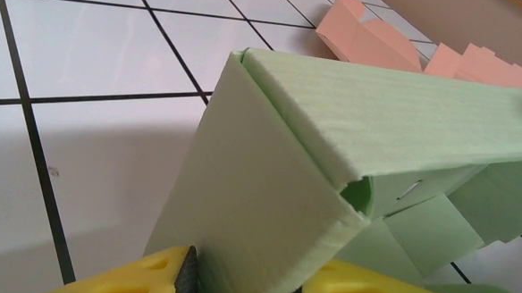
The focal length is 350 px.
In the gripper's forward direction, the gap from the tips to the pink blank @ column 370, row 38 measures 35.9 centimeters.
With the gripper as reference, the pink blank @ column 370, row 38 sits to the right.
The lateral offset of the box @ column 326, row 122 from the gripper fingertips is 1.5 centimeters to the right.
